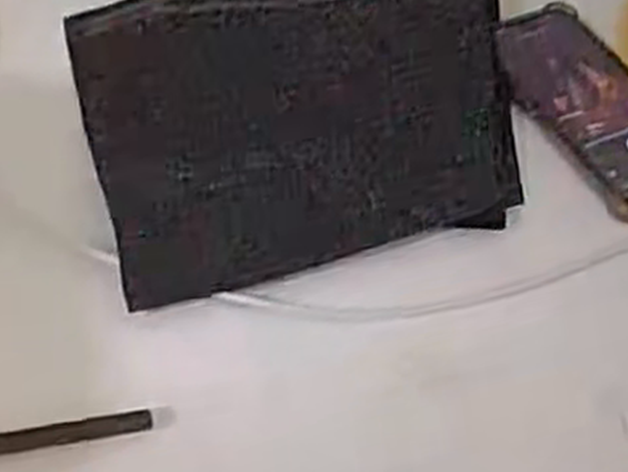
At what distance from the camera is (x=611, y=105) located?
0.63 metres

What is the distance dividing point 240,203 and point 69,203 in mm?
86

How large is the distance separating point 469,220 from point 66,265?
0.21 m

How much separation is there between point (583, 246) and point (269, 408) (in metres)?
0.20

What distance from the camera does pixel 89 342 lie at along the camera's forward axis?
1.705ft

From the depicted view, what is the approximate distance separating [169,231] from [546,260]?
7.73 inches

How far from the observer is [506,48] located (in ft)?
2.14

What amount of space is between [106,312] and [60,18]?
8.96 inches

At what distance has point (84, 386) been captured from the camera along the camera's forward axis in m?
0.51

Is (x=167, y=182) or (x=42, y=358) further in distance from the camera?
(x=167, y=182)

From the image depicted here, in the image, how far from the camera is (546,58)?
0.65 meters

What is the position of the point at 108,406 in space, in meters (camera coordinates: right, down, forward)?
(-0.092, 0.077, 0.501)

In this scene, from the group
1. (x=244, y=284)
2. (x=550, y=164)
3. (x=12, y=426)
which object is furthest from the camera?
(x=550, y=164)

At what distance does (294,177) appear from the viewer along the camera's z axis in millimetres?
584

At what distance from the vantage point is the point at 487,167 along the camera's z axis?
0.60 m

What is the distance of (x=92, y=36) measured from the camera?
2.076 ft

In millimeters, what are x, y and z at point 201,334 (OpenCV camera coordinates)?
(-53, 46, 521)

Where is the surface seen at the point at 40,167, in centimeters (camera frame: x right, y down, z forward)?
(-14.2, -3.6, 58.4)

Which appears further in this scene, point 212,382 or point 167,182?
point 167,182

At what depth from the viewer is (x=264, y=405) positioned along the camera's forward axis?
494mm

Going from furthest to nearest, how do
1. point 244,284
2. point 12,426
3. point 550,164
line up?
1. point 550,164
2. point 244,284
3. point 12,426

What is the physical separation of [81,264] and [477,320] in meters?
0.20

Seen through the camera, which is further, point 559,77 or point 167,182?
point 559,77
